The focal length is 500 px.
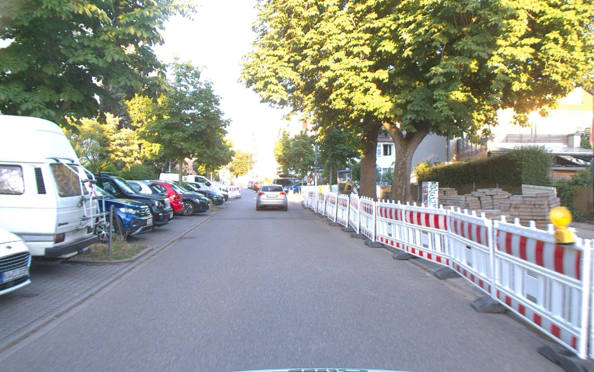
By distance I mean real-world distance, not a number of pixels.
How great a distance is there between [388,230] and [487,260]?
538 cm

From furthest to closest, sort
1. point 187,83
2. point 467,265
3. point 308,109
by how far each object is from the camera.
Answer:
point 187,83, point 308,109, point 467,265

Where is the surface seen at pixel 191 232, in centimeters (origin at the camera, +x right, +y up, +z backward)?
(-344, -146, -1565)

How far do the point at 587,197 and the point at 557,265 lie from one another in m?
12.6

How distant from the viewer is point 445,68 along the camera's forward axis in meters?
15.0

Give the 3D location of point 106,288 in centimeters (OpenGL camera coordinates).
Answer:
(-291, -150, -745)

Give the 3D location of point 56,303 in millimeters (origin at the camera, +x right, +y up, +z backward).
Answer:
(-3097, -1454, -6309)

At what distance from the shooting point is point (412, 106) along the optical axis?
57.3 feet

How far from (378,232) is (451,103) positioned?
7.29 meters

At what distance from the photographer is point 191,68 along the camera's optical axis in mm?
28123

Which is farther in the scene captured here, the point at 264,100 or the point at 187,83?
the point at 187,83

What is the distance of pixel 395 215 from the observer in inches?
455

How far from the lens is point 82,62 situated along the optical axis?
30.4 feet

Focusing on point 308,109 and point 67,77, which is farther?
point 308,109

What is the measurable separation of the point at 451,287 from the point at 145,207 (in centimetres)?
842

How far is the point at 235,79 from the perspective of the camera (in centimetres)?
1959

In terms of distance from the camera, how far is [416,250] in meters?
10.4

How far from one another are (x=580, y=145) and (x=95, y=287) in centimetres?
2849

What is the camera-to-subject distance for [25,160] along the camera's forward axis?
7.69 metres

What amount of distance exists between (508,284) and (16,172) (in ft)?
23.5

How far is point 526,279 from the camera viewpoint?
18.7 ft

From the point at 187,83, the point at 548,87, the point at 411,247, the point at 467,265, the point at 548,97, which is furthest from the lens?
the point at 187,83

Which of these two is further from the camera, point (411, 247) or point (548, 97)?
point (548, 97)
